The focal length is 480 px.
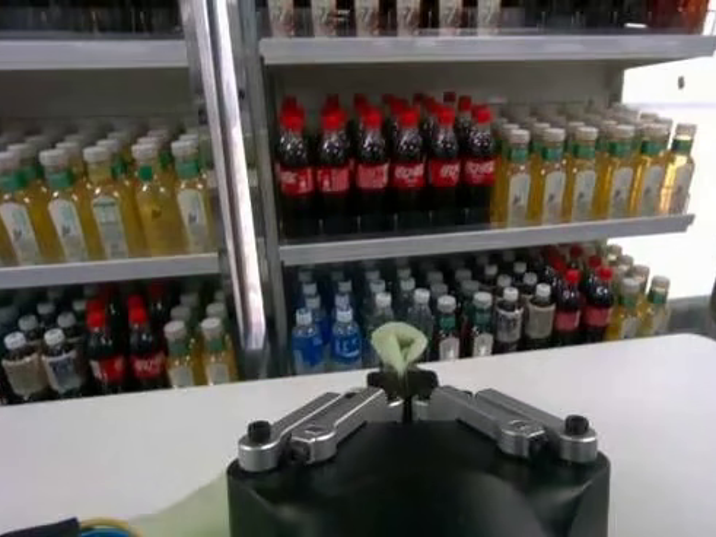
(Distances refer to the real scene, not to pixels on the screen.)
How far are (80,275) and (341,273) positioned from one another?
529 mm

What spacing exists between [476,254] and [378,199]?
406mm

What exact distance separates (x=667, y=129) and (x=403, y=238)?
602 mm

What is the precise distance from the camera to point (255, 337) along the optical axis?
2.778 feet

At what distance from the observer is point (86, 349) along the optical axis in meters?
0.965

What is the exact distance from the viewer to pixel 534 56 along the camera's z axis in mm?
867

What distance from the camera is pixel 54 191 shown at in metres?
0.875

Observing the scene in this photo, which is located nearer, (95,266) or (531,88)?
(95,266)

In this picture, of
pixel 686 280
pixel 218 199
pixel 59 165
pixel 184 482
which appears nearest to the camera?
pixel 184 482

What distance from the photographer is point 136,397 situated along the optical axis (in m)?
0.413

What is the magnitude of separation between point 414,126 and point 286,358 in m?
0.529

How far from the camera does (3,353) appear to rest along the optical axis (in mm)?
997

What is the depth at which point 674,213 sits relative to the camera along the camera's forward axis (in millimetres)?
998

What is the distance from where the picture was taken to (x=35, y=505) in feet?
1.045

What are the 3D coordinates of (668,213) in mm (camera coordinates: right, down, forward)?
(674, -119, 1000)

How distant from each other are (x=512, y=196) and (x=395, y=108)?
0.957ft

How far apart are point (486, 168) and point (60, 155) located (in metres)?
0.761

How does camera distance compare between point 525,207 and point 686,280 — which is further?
point 686,280

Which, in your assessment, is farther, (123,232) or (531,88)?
(531,88)

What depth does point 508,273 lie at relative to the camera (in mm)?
1136

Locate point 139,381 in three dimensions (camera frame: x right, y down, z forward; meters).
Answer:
(-0.437, 0.227, 0.995)

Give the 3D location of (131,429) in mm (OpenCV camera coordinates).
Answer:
(-172, 123, 378)

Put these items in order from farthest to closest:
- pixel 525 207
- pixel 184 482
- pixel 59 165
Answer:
pixel 525 207
pixel 59 165
pixel 184 482
